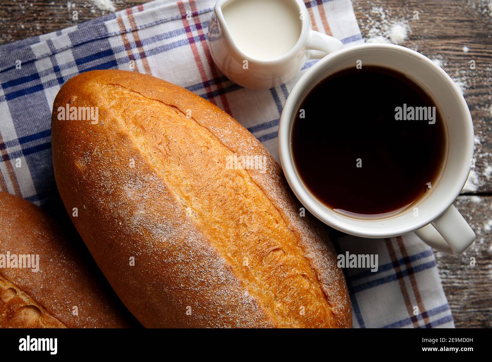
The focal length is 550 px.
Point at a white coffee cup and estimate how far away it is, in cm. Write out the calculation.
Pixel: (452, 173)
Edges: (337, 52), (457, 253)
Apparent span = sqrt((457 - 337)**2 + (253 - 52)**2) = 234 px
Actual span ~ 11.7 cm
Distance = focal length * actual span / apparent span = 550 * 11.7 / 234 = 27.5 cm
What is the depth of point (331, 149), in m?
0.290
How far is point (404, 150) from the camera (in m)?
0.288
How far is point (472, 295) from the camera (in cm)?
33.9
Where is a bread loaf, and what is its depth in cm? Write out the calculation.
Pixel: (189, 211)
Edges: (59, 95), (349, 326)
Apparent span = sqrt((349 - 59)**2 + (326 - 95)**2) = 371 px
Actual span ~ 18.6 cm
Distance = focal length * actual span / apparent span = 550 * 18.6 / 371 = 27.6 cm
